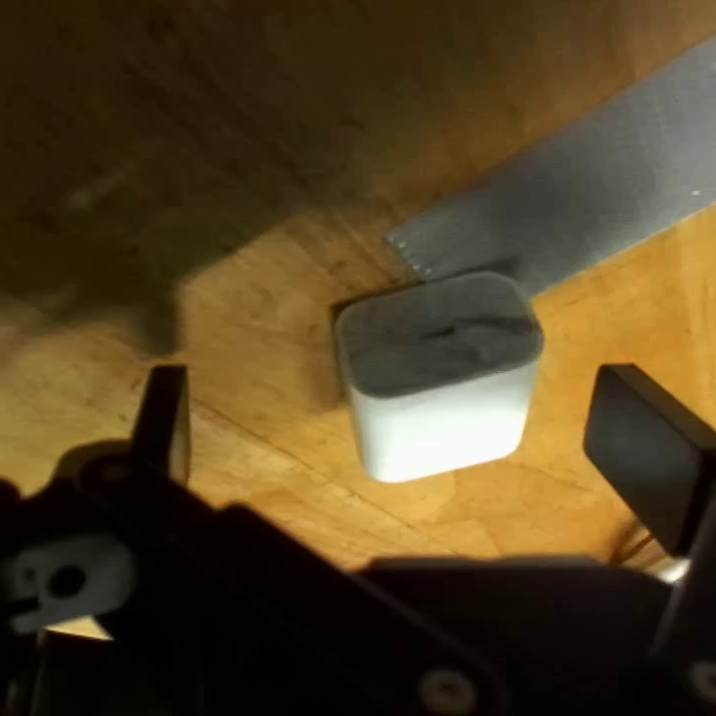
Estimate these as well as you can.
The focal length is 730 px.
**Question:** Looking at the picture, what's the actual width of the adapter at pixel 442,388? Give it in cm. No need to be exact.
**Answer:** 4 cm, roughly.

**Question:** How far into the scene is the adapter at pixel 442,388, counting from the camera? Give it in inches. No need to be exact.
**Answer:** Estimated at 6 in.

